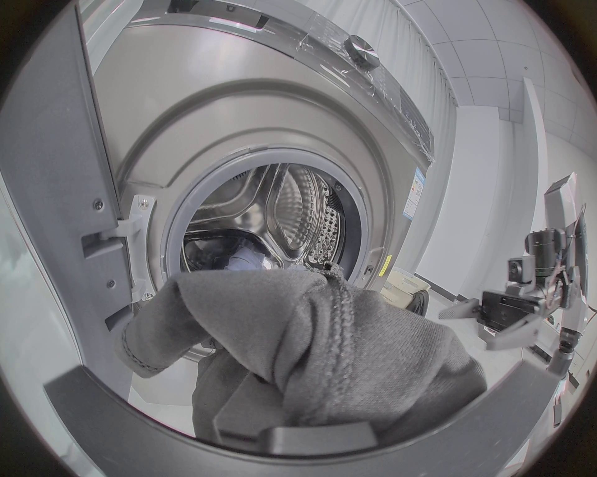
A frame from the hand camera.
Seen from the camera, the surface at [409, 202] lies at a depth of 31.1 cm.
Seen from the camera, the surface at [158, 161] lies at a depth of 11.7 cm.
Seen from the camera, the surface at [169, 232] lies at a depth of 14.2 cm.
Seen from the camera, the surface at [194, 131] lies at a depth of 12.3 cm.
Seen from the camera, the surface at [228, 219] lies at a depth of 43.6 cm.
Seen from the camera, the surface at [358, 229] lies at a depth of 27.6 cm.
